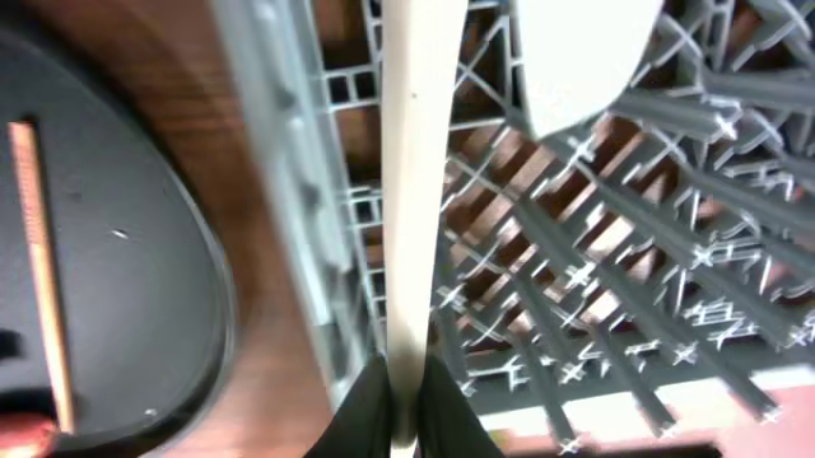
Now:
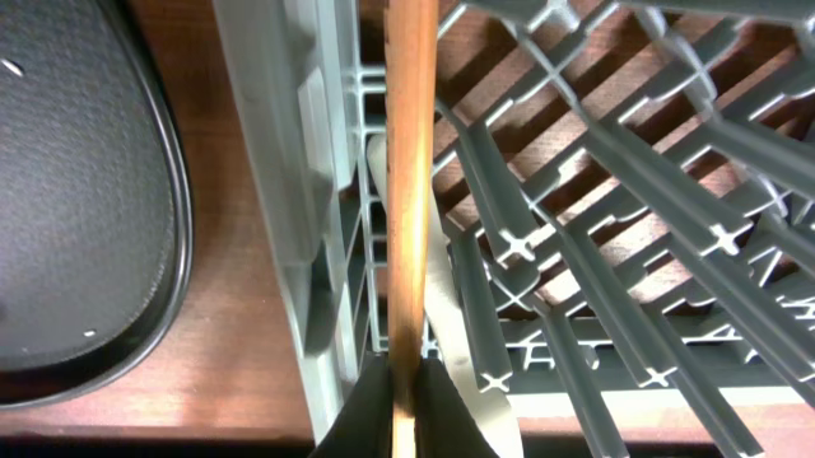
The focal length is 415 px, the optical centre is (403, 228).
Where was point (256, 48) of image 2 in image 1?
[288, 216]
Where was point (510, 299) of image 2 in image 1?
[483, 333]
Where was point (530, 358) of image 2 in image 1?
[513, 380]
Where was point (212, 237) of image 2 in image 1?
[254, 313]
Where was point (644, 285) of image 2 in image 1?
[594, 310]
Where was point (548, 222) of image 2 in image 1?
[501, 271]
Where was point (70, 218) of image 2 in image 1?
[150, 312]
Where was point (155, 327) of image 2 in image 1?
[216, 389]
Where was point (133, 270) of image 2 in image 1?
[196, 346]
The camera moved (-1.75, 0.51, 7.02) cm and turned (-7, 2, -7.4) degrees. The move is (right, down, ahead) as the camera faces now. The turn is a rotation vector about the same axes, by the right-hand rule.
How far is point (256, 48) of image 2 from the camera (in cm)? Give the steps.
In image 1: (288, 216)
Lens distortion: small
Without the rotation = (288, 216) rotated by (7, -2, 7.4) degrees = (277, 148)
Shift in y = 148 - 48 = 100 px
Pixels from centre = 148 - 228 = -80 px
Depth = (focal length * move down - pixels from centre * move ahead) / shift = (415 * 0.51 - (-80) * 7.02) / 100 = (211.65 - (-561.6)) / 100 = 773.25 / 100 = 7.7 cm
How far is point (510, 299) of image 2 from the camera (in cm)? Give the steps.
In image 1: (483, 333)
Lens distortion: small
Without the rotation = (483, 333) rotated by (7, -2, 7.4) degrees = (456, 288)
Shift in x = 456 - 510 = -54 px
Pixels from centre = 456 - 403 = 53 px
Depth = (focal length * move right - pixels from centre * move ahead) / shift = (415 * (-1.75) - 53 * 7.02) / (-54) = (-726.25 - 372.06) / (-54) = -1098.31 / (-54) = 20.3 cm
